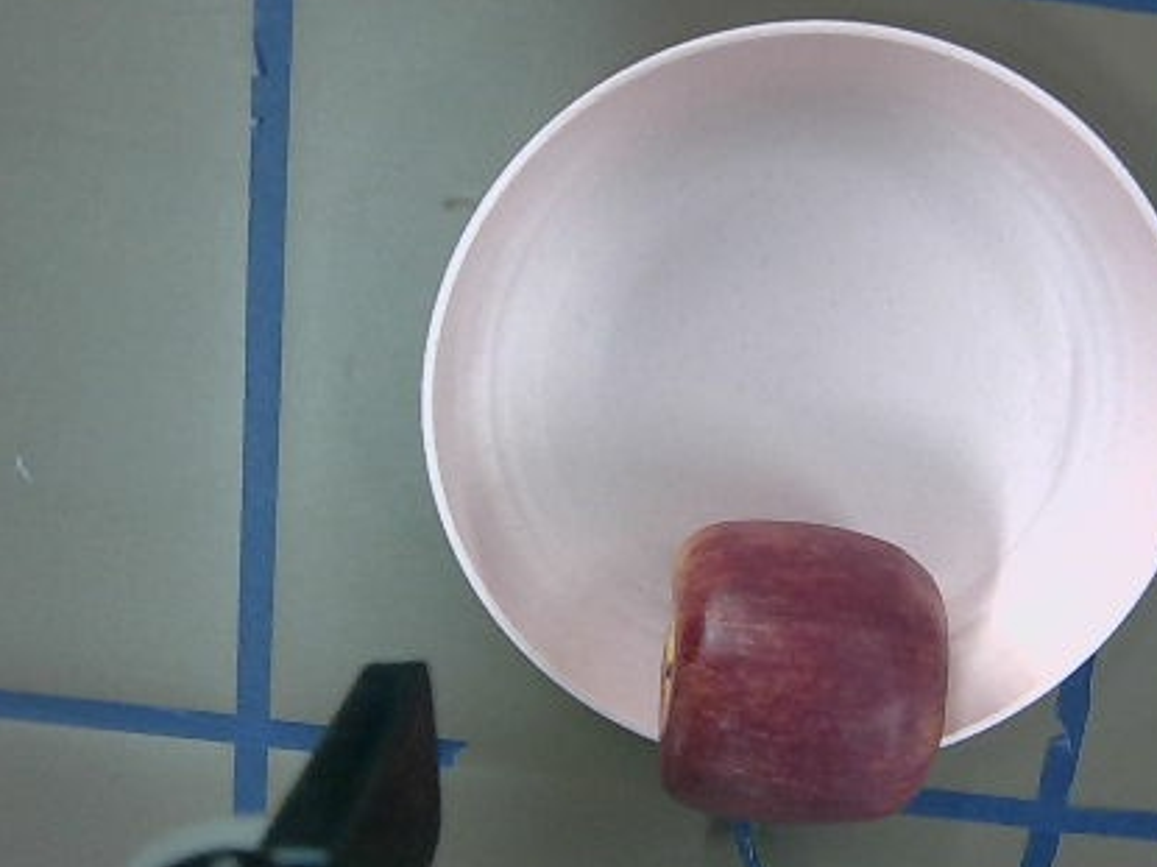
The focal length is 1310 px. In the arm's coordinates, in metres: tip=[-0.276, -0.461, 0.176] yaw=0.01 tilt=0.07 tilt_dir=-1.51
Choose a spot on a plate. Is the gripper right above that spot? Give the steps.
Plate: pixel (790, 266)
Where the gripper would land: (784, 319)
Gap right in the image ≈ 0.002 m
Gap up in the image ≈ 0.014 m
Image right, in the arm's axes = (cos(yaw), sin(yaw)) = (cos(0.01), sin(0.01)) = (1.000, 0.010)
Image up, in the arm's axes = (-sin(yaw), cos(yaw)) = (-0.010, 1.000)
Move = gap right × image right + gap up × image up = 0.002 × (1.000, 0.010) + 0.014 × (-0.010, 1.000) = (0.002, 0.014) m
New position = tip + move = (-0.276, -0.461) + (0.002, 0.014) = (-0.274, -0.447) m
Distance to move = √(0.002² + 0.014²) = 0.014 m
Lined up (within 0.02 m)? 0.014 < 0.02, so yes
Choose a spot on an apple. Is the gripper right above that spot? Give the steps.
Apple: pixel (804, 670)
Where the gripper would land: (784, 319)
Gap right in the image ≈ 0.002 m
Gap up in the image ≈ -0.064 m
Image right, in the arm's axes = (cos(yaw), sin(yaw)) = (cos(0.01), sin(0.01)) = (1.000, 0.010)
Image up, in the arm's axes = (-sin(yaw), cos(yaw)) = (-0.010, 1.000)
Move = gap right × image right + gap up × image up = 0.002 × (1.000, 0.010) + (-0.064) × (-0.010, 1.000) = (0.003, -0.064) m
New position = tip + move = (-0.276, -0.461) + (0.003, -0.064) = (-0.273, -0.525) m
Distance to move = √(0.003² + (-0.064)²) = 0.064 m
Lined up (within 0.02 m)? 0.064 ≥ 0.02, so no
